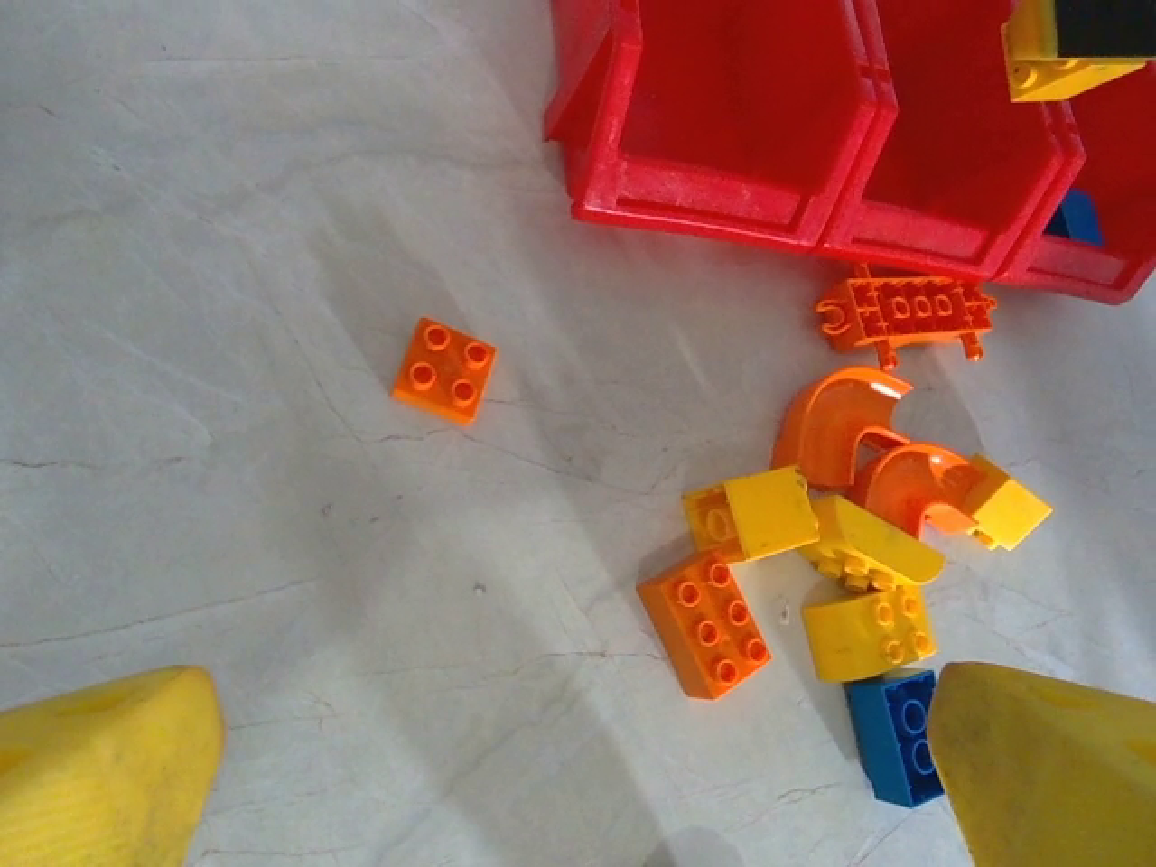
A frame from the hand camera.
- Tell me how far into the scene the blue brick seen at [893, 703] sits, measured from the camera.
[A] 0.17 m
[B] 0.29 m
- [B] 0.29 m
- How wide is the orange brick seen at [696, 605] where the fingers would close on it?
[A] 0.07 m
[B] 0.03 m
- [B] 0.03 m
